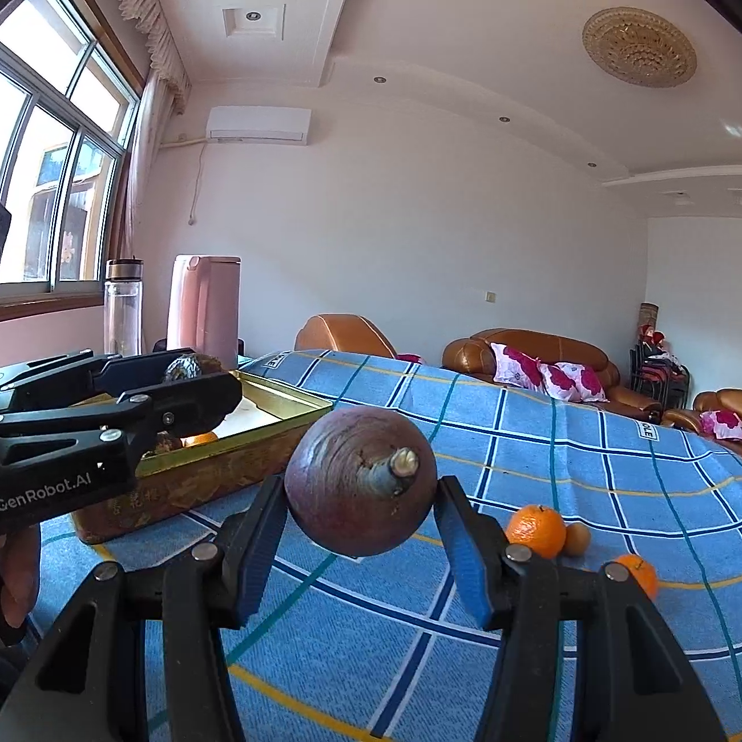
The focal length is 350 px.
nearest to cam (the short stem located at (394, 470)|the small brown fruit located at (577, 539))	short stem
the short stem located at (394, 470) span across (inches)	0.4
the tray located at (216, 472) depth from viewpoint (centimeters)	26.0
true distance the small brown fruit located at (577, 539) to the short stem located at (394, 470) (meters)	0.213
